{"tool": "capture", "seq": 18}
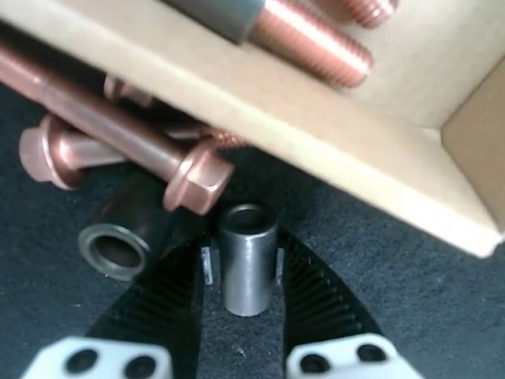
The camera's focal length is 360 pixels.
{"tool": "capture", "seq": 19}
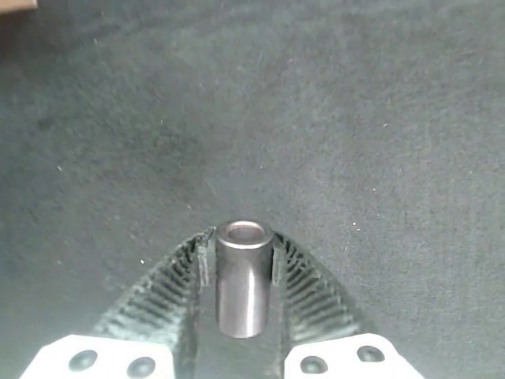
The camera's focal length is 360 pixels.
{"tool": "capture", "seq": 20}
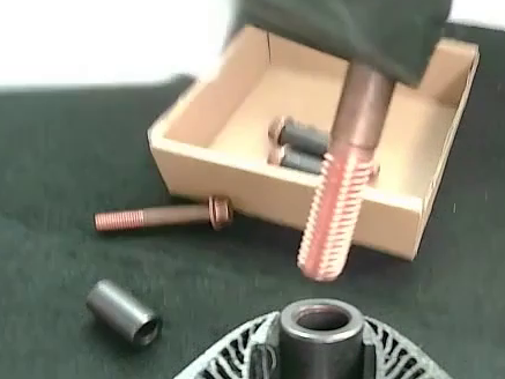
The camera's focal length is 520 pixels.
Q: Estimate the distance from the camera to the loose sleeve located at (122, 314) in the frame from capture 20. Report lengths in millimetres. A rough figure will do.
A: 250 millimetres.
